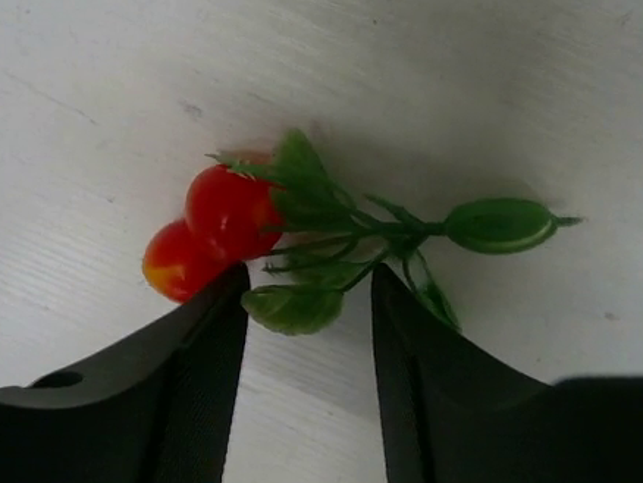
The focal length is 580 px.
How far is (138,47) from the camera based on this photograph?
0.132 meters

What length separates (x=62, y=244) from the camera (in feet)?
0.597

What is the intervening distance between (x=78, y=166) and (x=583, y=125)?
0.130 meters

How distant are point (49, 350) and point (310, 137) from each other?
14.9 centimetres

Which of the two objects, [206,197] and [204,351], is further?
[206,197]

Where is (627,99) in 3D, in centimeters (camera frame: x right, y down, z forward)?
(6.0, -2.8, 10.9)

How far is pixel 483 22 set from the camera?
0.108 metres

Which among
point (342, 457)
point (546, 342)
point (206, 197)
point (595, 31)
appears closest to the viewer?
point (595, 31)

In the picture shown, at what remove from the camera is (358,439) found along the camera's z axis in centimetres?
20.0

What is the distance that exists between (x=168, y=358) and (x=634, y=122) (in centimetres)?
9.8

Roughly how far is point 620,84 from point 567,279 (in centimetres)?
5.0

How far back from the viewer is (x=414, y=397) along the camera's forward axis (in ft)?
0.249

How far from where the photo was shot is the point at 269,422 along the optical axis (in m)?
0.209

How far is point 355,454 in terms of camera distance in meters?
0.205

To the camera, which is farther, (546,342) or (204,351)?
(546,342)

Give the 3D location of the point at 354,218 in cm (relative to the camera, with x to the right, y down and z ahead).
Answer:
(0.8, -0.6, 13.9)

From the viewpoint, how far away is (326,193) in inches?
5.25

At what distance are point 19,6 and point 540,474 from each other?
148 millimetres

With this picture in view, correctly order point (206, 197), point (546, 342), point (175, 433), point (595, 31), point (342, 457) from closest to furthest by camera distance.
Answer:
1. point (175, 433)
2. point (595, 31)
3. point (206, 197)
4. point (546, 342)
5. point (342, 457)

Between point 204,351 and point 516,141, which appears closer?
point 204,351

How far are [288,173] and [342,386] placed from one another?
8.4 cm

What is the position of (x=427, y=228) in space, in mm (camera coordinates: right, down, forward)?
(25, -3, 137)

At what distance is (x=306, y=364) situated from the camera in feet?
0.604
